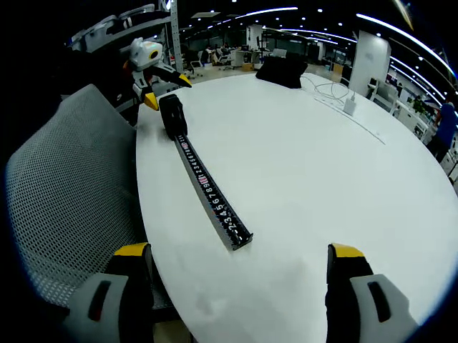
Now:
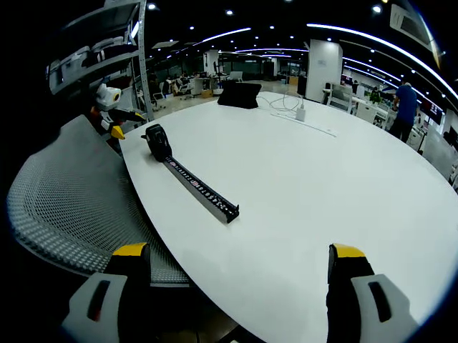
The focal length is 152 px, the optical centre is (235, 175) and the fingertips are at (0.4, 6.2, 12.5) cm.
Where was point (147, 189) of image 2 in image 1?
[150, 173]
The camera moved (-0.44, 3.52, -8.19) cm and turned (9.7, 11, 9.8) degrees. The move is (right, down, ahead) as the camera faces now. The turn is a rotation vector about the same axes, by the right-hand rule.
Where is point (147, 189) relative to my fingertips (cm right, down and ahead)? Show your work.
Same point in image 1: (150, 173)
Lens distortion: noticeable, but triangulation still works here
With the camera's turn undone = (150, 173) rotated by (-9.7, -11, -9.8) degrees = (107, 220)
Shift in x = 107 - 147 = -40 px
Pixels from centre = 107 - 235 = -128 px
Depth = (focal length * move right - pixels from centre * move ahead) / shift = (152 * (-0.44) - (-128) * (-8.19)) / (-40) = (-66.88 - 1048.32) / (-40) = -1115.2 / (-40) = 27.9 cm
Right of the camera ≈ -18.1 cm
Down from the camera ≈ 2.7 cm
Offset = (right, down, depth) - fingertips = (-18.1, 2.7, 27.9) - (0.4, 6.2, 12.5) = (-18.5, -3.5, 15.4) cm
Would the fingertips close on that exact spot? no
